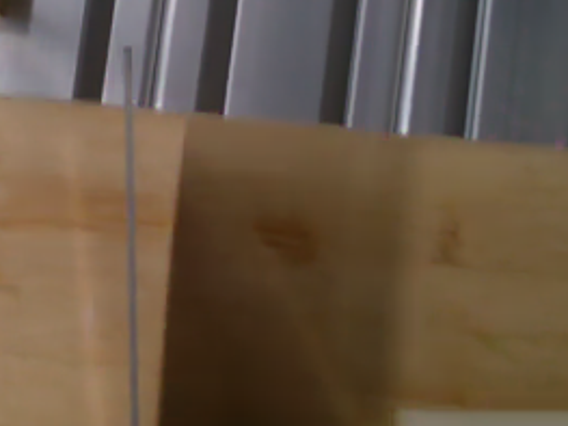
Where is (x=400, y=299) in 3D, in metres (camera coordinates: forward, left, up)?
(0.296, -0.034, -0.026)

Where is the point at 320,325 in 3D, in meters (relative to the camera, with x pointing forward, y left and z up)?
(0.291, -0.011, -0.033)

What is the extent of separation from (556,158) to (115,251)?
136mm

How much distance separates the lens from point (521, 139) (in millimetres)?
322

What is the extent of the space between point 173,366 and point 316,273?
5.1cm

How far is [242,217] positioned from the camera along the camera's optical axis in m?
0.293

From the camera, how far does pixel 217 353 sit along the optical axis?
28.5 cm

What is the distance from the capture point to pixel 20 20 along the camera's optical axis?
0.306m

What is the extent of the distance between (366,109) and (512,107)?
0.152 feet

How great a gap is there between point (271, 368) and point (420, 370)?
44 mm

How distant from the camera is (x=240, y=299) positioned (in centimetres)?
28.9

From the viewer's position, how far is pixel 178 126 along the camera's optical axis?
29.4 centimetres

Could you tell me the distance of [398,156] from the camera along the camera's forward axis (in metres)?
0.303

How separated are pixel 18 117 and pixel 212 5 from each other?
2.90 inches

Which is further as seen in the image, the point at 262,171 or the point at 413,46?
the point at 413,46

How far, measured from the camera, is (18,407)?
274 mm

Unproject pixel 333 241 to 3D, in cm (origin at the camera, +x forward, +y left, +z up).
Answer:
(29.6, -1.5, -0.8)

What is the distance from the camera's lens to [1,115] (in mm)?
286

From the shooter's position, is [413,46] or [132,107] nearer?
[132,107]

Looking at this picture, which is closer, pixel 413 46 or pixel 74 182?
pixel 74 182

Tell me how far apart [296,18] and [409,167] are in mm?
61
